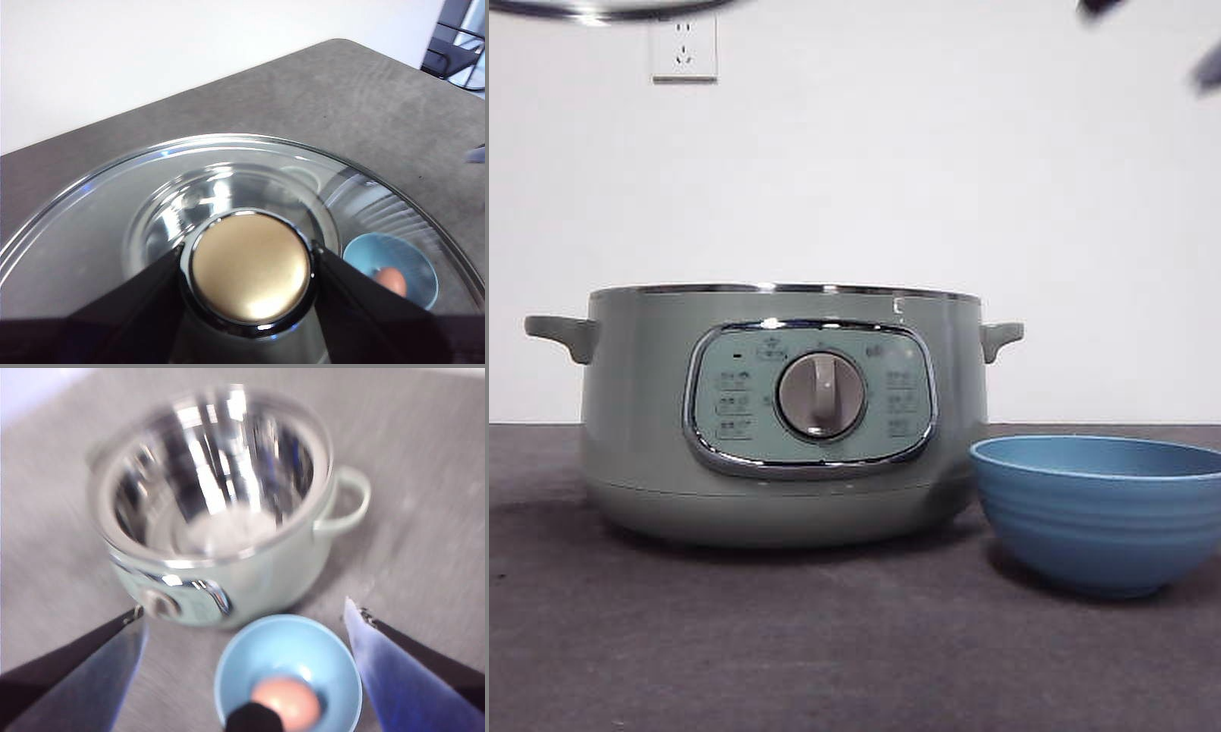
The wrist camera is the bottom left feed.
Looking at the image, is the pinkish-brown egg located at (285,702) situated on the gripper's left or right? Right.
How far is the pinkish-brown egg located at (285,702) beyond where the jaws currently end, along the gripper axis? 11.1 centimeters.
